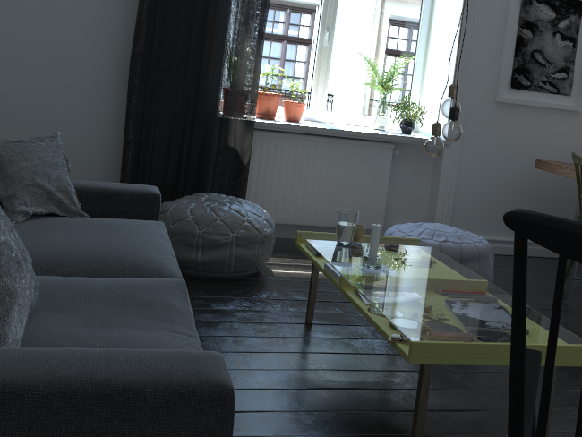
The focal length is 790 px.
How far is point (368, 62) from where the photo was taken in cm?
541

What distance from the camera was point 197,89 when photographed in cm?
475

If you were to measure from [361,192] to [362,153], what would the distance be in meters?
0.27

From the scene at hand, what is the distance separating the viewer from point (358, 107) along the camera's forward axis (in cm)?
566

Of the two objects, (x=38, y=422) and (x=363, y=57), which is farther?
(x=363, y=57)

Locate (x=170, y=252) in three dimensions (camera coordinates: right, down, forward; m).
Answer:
(-0.46, 0.13, 3.14)

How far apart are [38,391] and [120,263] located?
1290 mm

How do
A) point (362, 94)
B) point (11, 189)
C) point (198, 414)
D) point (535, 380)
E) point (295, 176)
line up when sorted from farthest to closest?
point (362, 94) > point (295, 176) > point (11, 189) > point (198, 414) > point (535, 380)

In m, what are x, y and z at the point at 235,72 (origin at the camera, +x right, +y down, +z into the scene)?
(-0.34, -0.90, 4.80)

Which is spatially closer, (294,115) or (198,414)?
(198,414)

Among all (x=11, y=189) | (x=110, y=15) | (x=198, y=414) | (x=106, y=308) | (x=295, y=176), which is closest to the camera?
(x=198, y=414)

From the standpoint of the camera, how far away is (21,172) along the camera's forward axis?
3297 millimetres

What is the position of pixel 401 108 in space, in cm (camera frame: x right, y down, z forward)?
(76, -75, 538)

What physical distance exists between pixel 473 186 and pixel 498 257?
0.52m

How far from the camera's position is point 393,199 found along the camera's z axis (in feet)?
17.9

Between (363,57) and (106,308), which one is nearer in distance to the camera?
(106,308)

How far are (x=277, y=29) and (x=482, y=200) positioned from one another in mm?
1870

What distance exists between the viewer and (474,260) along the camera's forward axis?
4.00 m

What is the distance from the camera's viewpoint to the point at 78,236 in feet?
10.2

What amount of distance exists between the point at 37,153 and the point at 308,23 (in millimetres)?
2615

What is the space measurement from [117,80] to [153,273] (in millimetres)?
2280

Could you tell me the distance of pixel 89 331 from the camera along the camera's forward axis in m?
2.15

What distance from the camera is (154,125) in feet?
15.4
